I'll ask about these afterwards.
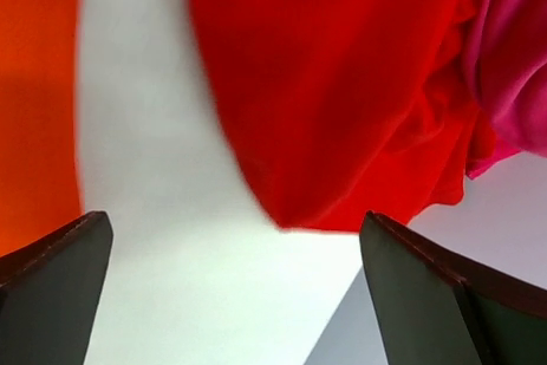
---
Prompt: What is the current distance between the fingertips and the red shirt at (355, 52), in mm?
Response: About 70 mm from the red shirt at (355, 52).

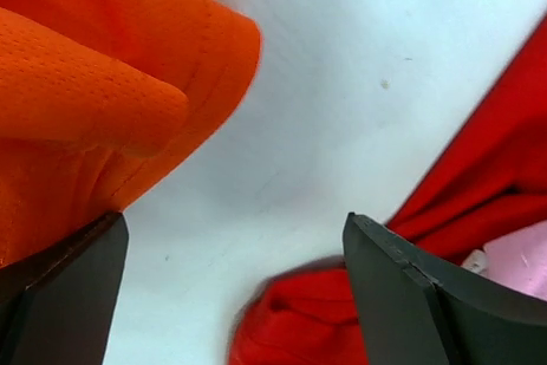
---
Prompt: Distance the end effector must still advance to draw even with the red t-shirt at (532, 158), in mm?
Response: Approximately 43 mm.

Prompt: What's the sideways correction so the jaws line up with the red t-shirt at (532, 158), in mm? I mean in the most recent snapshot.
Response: About 124 mm right, I think.

